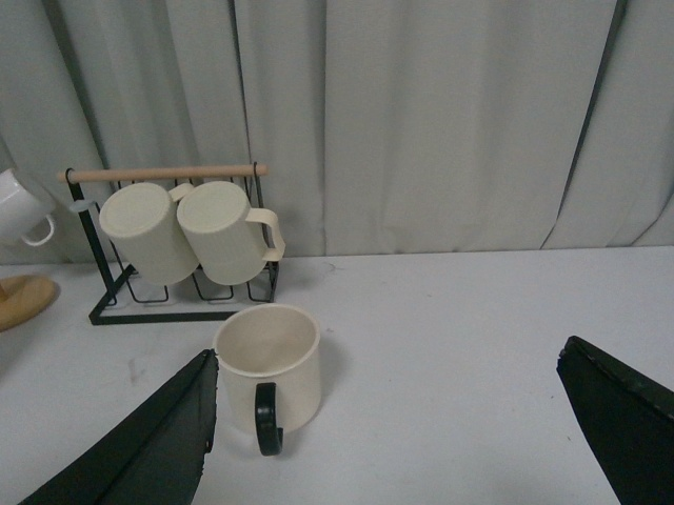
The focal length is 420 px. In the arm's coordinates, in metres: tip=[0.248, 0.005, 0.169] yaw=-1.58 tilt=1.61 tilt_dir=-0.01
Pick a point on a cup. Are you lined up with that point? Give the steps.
Cup: pixel (265, 346)
Spot straight below the gripper: below the picture
Gap right in the picture ≈ -0.088 m
Gap up in the picture ≈ 0.261 m
Picture right, in the arm's axes = (cos(yaw), sin(yaw)) = (cos(-1.58), sin(-1.58)) = (-0.009, -1.000)
Picture up, in the arm's axes = (-sin(yaw), cos(yaw)) = (1.000, -0.009)
Move = gap right · picture right + gap up · picture up = -0.088 · (-0.009, -1.000) + 0.261 · (1.000, -0.009) = (0.262, 0.086) m
Target = tip + move = (0.248, 0.005) + (0.262, 0.086) = (0.510, 0.091) m
Length of the move = √(0.262² + 0.086²) = 0.276 m
Lined up (within 0.02 m)? 0.276 ≥ 0.02, so no
